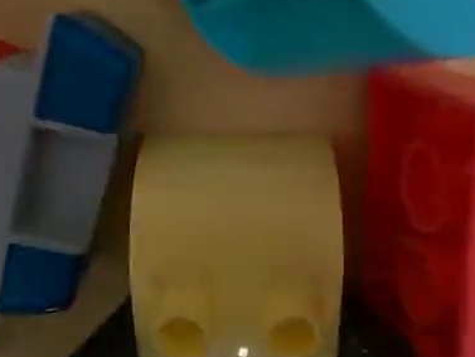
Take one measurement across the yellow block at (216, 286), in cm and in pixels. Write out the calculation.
Physical size ≈ 3.3 cm
Opposite edges: (130, 286), (342, 286)
Size in pixels = 342 − 130 = 212 px
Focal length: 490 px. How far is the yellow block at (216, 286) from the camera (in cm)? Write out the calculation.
Distance = focal length × physical size / size in pixels = 490 × 3.3 / 212 = 7.6 cm
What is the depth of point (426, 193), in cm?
7.2
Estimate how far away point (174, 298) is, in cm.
7.4
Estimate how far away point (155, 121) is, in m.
0.088
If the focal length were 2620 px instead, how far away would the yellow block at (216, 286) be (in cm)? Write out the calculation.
Distance = focal length × physical size / size in pixels = 2620 × 3.3 / 212 = 40.8 cm
